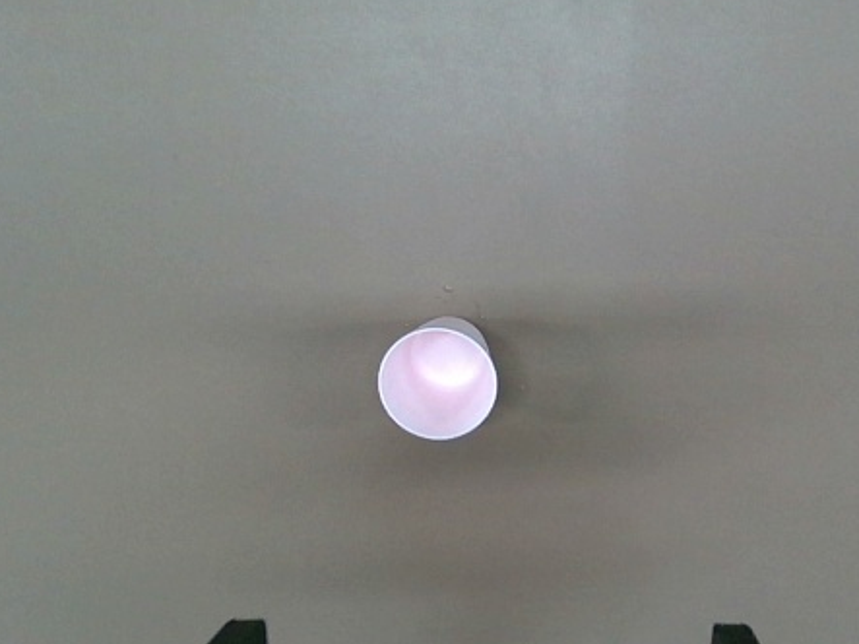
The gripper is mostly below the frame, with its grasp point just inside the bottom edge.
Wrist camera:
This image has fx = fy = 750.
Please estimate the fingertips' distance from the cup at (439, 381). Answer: 402mm
